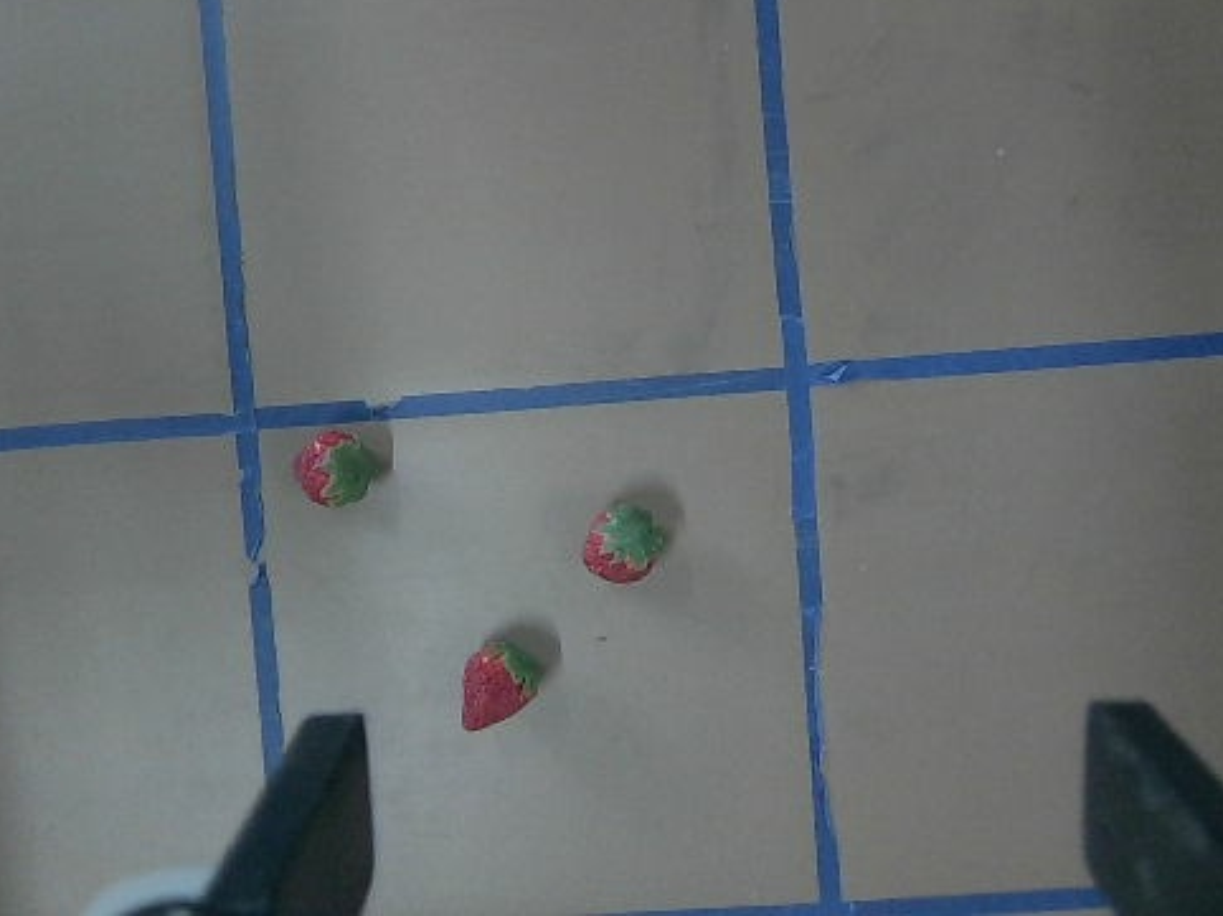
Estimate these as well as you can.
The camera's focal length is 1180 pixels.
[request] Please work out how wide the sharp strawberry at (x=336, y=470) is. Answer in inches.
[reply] Just about 1.2 inches.
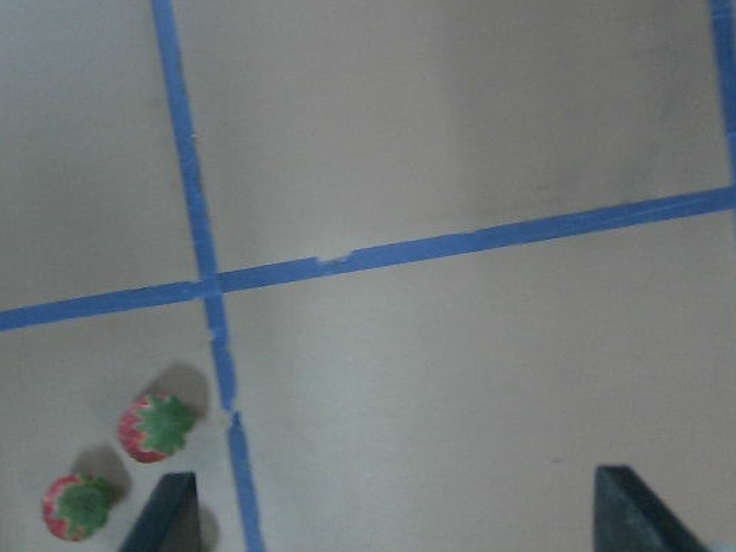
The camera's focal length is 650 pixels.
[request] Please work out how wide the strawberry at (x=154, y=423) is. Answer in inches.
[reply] Just about 1.3 inches.
